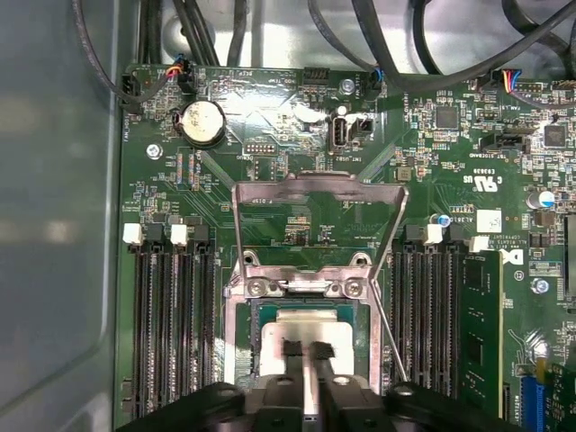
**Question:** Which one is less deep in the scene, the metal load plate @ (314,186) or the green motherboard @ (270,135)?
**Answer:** the metal load plate

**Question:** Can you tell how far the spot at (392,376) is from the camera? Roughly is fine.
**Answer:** 18 cm

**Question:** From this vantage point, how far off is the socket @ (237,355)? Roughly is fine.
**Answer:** 17 cm

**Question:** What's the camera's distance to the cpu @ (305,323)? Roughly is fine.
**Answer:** 16 cm

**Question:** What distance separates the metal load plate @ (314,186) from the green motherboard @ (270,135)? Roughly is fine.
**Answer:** 7 cm

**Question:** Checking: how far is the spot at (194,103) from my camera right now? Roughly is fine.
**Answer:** 17 cm

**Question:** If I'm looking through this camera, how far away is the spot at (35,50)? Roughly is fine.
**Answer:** 11 cm

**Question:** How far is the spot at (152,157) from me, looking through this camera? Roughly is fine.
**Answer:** 17 cm

